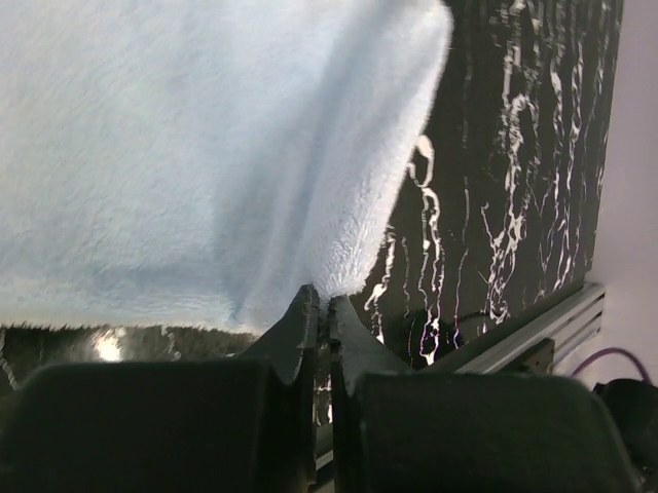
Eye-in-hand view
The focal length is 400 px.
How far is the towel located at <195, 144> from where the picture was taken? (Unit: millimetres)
~165 millimetres
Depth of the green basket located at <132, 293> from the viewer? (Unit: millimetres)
not visible
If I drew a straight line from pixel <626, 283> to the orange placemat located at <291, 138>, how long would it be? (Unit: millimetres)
not in the image
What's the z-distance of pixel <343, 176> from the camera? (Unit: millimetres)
~160 millimetres
